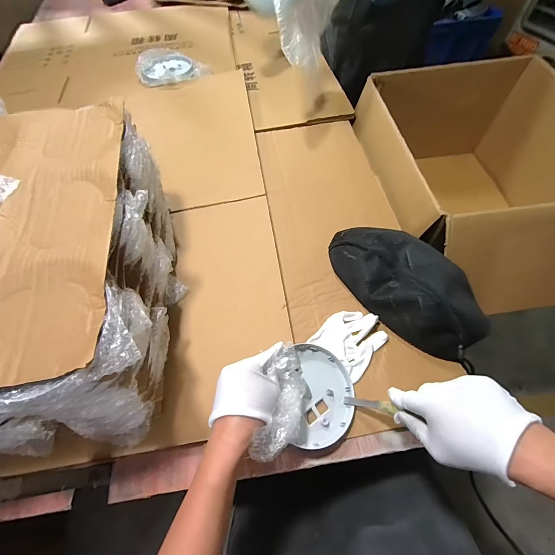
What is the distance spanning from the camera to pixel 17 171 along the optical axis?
38.1 centimetres

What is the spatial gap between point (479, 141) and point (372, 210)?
0.643m

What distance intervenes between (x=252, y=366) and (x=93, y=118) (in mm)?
419

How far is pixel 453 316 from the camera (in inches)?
16.77

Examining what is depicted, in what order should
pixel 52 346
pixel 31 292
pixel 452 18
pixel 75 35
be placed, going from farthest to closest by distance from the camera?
pixel 452 18 → pixel 75 35 → pixel 31 292 → pixel 52 346

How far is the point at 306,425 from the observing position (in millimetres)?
413

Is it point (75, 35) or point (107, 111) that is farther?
point (75, 35)

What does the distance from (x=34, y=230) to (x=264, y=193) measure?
0.389 meters

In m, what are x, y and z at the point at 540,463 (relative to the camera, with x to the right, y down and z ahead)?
(0.222, 0.157, 0.251)

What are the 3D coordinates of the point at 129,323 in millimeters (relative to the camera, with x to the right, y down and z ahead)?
(-161, 50, 322)

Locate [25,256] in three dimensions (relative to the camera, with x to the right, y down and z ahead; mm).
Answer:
(-271, -23, 320)

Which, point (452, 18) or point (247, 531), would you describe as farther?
point (452, 18)

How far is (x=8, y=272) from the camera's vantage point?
31.5 centimetres

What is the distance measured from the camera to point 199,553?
0.274 meters

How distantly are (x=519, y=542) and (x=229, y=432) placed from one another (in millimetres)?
1087

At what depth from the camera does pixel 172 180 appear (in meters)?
0.632

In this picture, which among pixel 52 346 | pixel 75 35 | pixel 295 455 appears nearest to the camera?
pixel 52 346

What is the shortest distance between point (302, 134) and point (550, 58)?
1.453 meters

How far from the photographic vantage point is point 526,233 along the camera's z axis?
0.513m

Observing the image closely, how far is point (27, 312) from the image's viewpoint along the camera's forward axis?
30.1 centimetres

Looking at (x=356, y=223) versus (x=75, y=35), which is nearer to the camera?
(x=356, y=223)

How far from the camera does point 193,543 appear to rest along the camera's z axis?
276 millimetres

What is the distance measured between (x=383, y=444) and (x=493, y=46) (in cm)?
204.7
